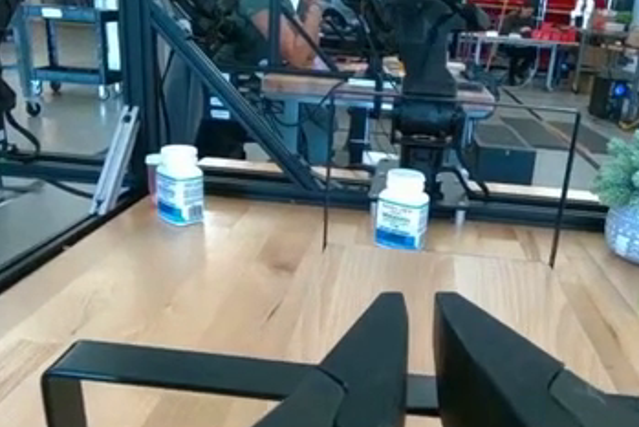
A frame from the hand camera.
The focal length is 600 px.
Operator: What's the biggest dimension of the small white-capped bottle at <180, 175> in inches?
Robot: I'd put the small white-capped bottle at <180, 175> at 3.5 inches.
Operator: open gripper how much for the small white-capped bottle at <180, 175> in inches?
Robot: Around 2.0 inches, I'd say.
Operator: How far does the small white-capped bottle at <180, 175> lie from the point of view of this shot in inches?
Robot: I'd estimate 26.1 inches.
